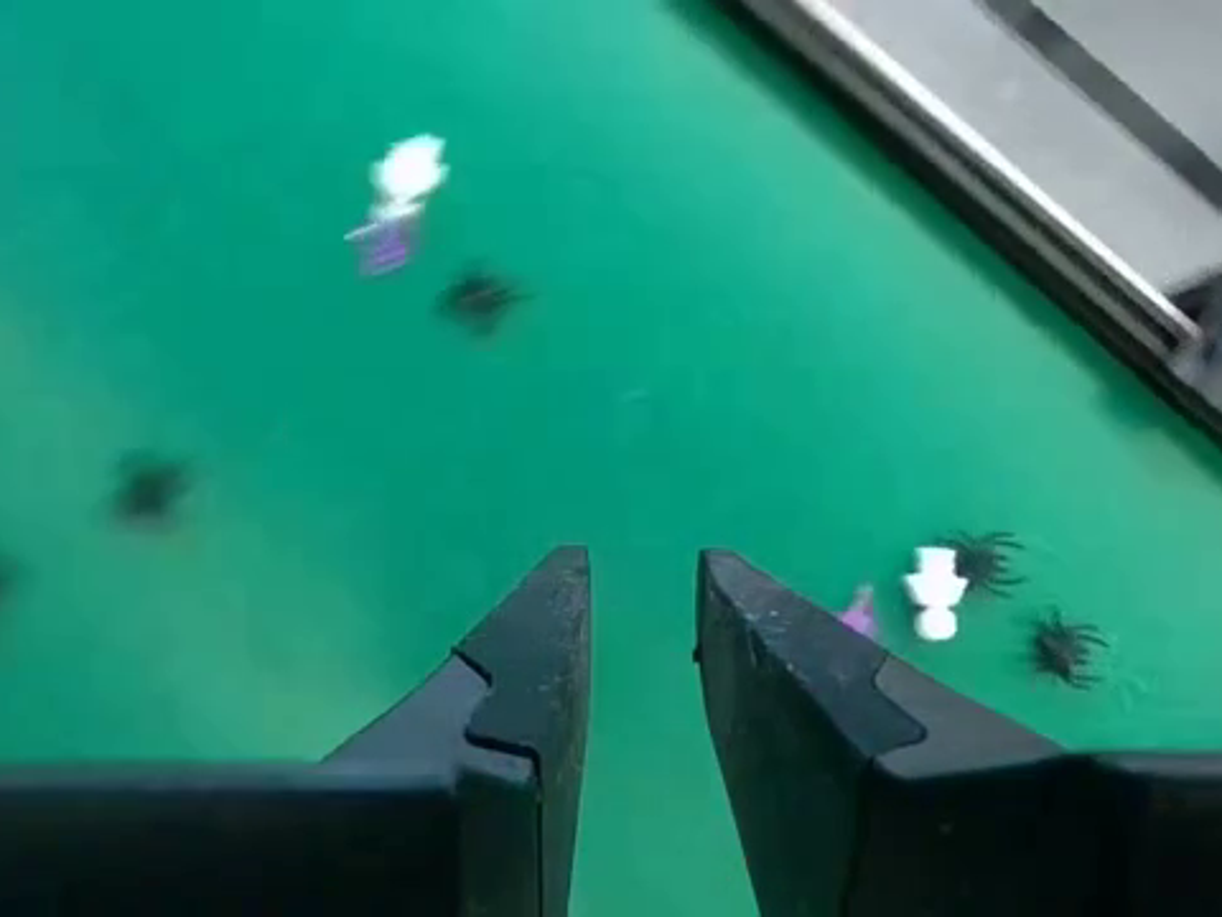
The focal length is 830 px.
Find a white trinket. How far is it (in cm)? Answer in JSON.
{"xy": [938, 592], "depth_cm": 32.3}
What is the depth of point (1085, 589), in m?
0.333
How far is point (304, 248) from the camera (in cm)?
32.9
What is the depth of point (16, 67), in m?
0.332
